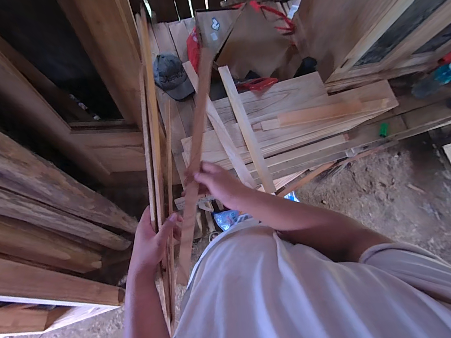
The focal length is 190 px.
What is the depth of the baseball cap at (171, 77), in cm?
91.6
